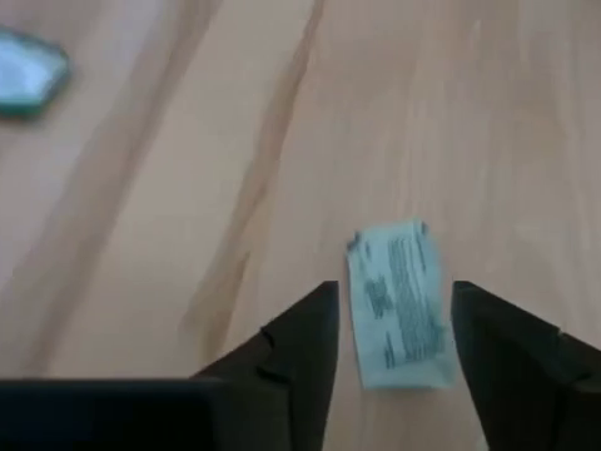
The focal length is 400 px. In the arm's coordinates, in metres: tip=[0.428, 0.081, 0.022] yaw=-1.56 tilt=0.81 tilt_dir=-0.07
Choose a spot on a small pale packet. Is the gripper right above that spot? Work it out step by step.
Small pale packet: pixel (402, 307)
Spot straight below the gripper: (379, 322)
Gap right in the image ≈ 0.008 m
Gap up in the image ≈ 0.005 m
Image right, in the arm's axes = (cos(yaw), sin(yaw)) = (cos(-1.56), sin(-1.56)) = (0.011, -1.000)
Image up, in the arm's axes = (-sin(yaw), cos(yaw)) = (1.000, 0.011)
Move = gap right * image right + gap up * image up = 0.008 * (0.011, -1.000) + 0.005 * (1.000, 0.011) = (0.005, -0.008) m
Target = tip + move = (0.428, 0.081) + (0.005, -0.008) = (0.433, 0.073) m
Distance to move = sqrt(0.005^2 + (-0.008)^2) = 0.009 m
Lined up (within 0.02 m)? 0.009 < 0.02, so yes
